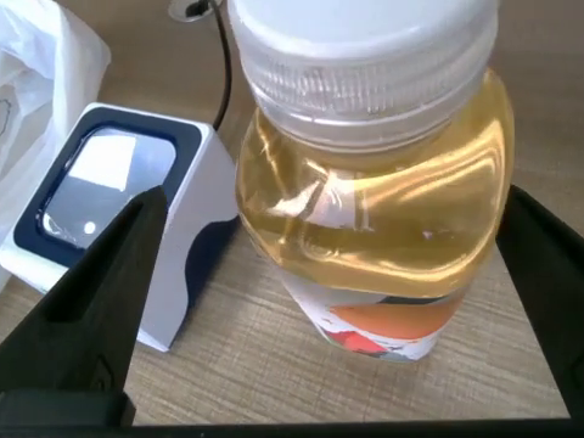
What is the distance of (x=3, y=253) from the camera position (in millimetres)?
210

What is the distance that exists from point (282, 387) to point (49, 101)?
337 millimetres

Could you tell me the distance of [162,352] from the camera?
0.749ft

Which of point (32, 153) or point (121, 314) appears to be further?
point (32, 153)

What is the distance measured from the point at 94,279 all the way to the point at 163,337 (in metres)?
0.14

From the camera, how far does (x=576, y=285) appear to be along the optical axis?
8.1 cm

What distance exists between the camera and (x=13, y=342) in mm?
70

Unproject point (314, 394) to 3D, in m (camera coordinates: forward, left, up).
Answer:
(0.201, -0.012, -0.089)

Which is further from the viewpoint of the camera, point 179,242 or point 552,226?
point 179,242

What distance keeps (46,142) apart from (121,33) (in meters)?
0.14

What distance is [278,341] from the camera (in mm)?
219

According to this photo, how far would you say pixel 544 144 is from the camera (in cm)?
24.5

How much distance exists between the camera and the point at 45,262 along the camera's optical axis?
0.644 feet

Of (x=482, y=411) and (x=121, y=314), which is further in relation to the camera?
(x=482, y=411)

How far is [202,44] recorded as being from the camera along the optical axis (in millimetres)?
358

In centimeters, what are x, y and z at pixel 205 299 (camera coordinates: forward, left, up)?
(23.7, 5.1, -4.8)

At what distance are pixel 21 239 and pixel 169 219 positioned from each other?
0.09 m

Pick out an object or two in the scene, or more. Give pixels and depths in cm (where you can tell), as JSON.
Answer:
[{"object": "bottle", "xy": [370, 206]}, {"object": "scanner", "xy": [102, 179], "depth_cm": 21.4}]
